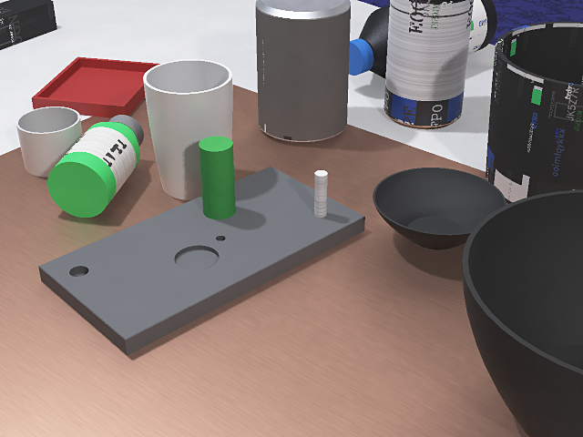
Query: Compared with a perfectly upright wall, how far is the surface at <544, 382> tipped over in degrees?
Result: 13
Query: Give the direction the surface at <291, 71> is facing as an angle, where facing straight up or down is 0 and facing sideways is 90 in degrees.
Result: 90
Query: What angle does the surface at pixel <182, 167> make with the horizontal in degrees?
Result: 85
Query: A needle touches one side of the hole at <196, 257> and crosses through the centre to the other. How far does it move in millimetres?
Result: 28
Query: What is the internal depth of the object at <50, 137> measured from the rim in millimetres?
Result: 34
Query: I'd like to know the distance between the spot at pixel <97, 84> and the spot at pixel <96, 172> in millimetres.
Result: 237
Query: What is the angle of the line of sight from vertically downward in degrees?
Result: 58
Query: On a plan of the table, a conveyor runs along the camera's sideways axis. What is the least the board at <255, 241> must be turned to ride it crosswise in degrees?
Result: 48
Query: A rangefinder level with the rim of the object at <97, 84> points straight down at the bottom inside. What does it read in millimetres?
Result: 8
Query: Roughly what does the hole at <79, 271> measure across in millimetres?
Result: 12
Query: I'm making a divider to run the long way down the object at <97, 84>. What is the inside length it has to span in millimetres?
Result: 90
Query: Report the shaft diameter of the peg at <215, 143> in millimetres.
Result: 22
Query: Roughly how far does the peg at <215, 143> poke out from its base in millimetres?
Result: 52
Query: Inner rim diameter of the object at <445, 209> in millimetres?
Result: 85
